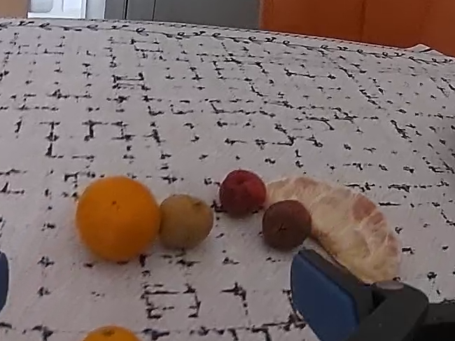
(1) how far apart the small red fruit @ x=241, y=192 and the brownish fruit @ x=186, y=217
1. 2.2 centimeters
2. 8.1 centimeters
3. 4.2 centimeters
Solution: 3
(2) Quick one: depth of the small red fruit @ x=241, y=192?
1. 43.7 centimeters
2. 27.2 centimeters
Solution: 2
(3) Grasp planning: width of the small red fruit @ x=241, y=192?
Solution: 2.5 centimeters
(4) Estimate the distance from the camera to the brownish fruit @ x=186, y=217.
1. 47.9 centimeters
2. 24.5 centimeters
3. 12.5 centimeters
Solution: 2
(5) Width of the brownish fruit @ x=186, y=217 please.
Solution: 2.5 centimeters
